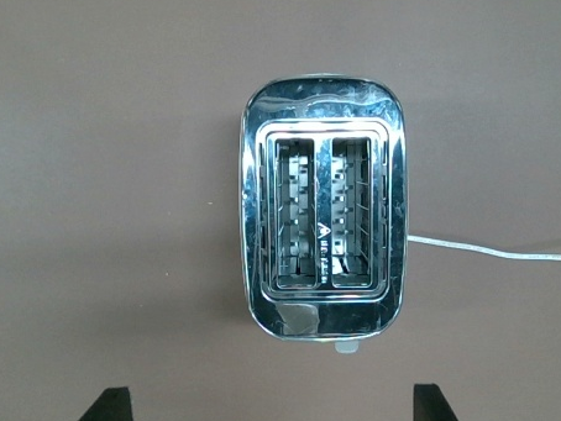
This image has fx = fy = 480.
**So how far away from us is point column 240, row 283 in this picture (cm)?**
62.8

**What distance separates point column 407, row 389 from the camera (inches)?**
24.9

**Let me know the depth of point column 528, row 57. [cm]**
58.7

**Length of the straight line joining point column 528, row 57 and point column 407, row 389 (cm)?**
46.0

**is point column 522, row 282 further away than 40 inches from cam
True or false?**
False

